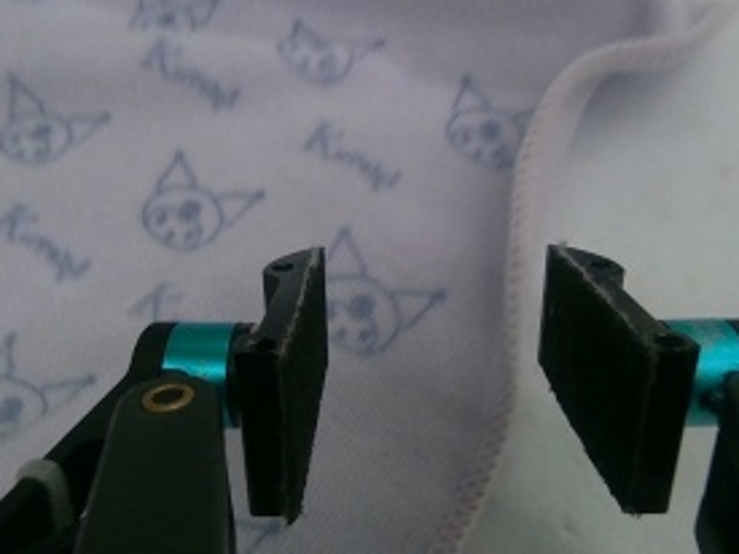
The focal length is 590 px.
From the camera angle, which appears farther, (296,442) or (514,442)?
(514,442)

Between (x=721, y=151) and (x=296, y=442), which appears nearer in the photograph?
(x=296, y=442)

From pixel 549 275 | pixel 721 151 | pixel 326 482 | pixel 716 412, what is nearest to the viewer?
pixel 716 412

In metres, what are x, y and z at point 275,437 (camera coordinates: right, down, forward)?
(-0.012, 0.020, 0.073)

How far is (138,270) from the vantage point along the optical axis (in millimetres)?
131

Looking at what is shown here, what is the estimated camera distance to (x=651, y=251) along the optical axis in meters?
0.135

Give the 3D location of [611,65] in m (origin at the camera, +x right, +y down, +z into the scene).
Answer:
(0.063, -0.055, 0.149)

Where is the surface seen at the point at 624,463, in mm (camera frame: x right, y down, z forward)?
(32, 24, 74)

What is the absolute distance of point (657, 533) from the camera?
0.111 meters

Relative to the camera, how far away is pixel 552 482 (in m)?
0.115

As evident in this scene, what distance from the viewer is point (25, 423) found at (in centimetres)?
10.8

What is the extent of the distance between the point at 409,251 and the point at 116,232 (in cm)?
6.9

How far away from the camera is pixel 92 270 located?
132 millimetres

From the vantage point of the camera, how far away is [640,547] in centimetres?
11.0

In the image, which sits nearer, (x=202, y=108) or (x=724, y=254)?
(x=724, y=254)

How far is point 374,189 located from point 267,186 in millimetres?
26

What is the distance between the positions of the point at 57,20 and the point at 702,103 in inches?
7.22

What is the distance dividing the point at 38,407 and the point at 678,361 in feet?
0.355

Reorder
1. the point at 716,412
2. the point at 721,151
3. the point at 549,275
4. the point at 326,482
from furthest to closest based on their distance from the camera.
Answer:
the point at 721,151, the point at 326,482, the point at 549,275, the point at 716,412

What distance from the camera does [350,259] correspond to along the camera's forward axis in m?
0.125

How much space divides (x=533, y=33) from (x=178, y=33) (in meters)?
0.100

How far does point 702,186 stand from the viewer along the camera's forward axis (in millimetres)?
142

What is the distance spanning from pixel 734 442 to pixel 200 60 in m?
0.155
